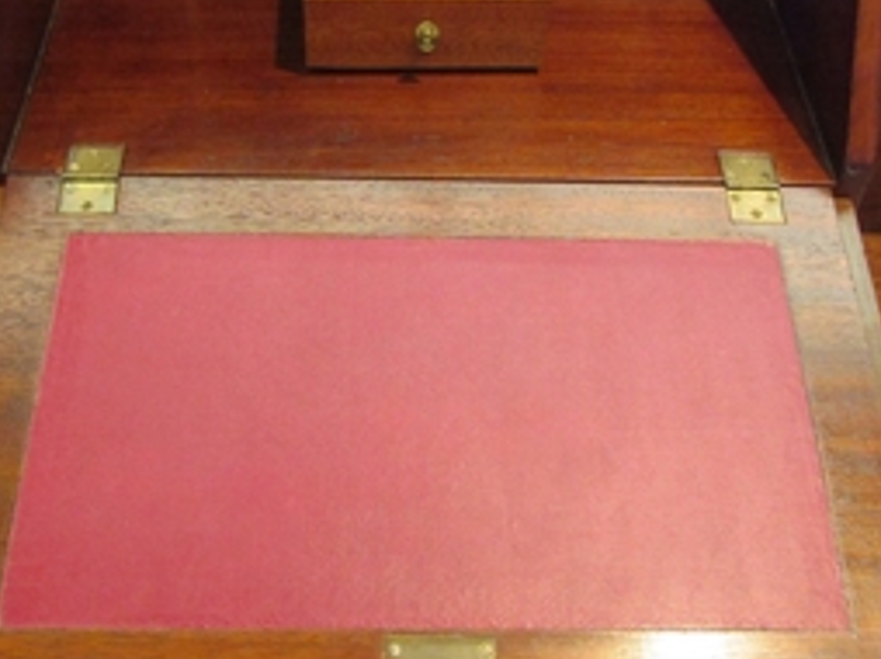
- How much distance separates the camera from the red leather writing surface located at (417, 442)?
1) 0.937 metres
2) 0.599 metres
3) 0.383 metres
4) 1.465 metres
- 1
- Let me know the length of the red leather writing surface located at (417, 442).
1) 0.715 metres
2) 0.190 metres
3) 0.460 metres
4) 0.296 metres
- 3
